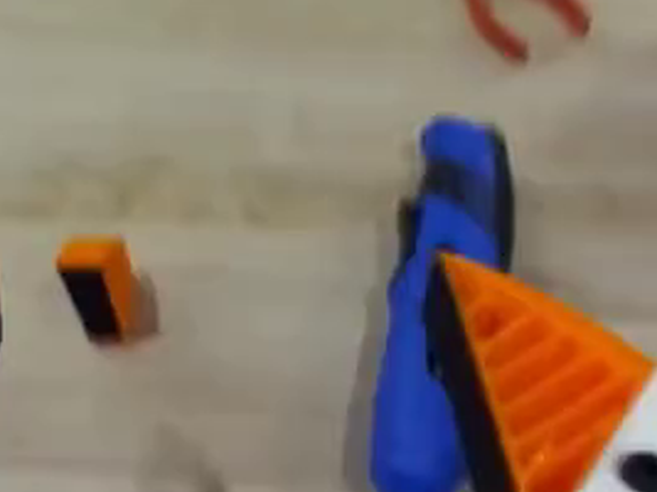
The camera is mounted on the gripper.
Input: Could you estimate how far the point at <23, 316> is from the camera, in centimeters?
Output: 43.6 centimeters or so.
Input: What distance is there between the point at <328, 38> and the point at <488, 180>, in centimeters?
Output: Somewhere around 15.0 centimeters.
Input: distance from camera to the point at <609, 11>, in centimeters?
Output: That's 56.1 centimeters.
